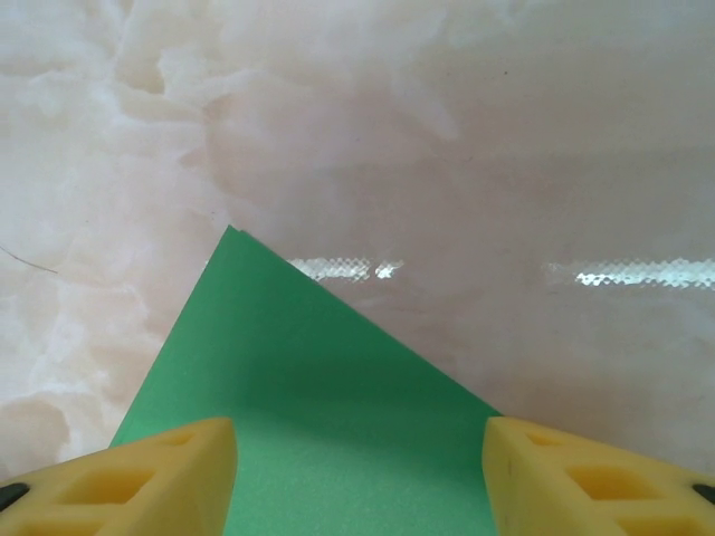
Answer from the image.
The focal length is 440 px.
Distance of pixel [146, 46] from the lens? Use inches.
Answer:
Depth: 4.0 in.
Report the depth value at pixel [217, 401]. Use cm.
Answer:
Estimated at 10.9 cm.
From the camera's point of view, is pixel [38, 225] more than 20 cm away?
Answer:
No.
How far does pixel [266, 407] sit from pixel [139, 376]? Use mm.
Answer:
Around 36 mm.
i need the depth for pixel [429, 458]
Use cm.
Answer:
I'd say 9.8 cm.
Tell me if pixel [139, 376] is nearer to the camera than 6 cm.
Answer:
No.
